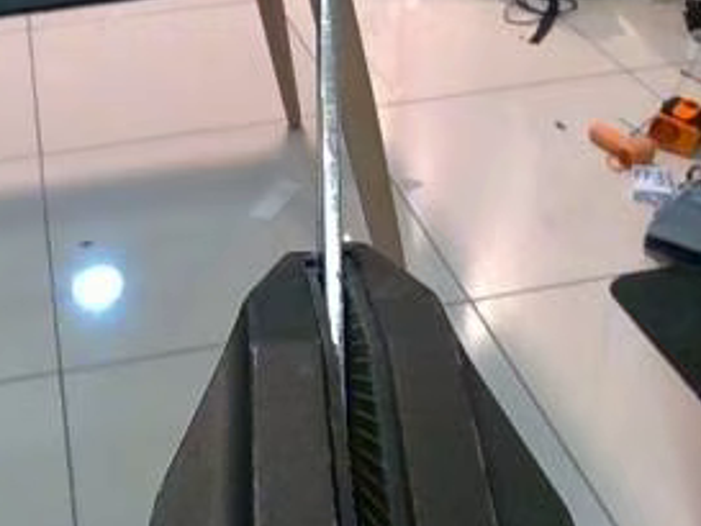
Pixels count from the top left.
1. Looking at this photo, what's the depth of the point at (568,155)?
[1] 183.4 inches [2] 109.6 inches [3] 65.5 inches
3
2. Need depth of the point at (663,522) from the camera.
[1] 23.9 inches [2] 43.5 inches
2
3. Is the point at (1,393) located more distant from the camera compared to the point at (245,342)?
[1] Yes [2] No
1
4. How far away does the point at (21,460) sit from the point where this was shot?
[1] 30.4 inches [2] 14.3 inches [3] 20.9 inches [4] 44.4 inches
4
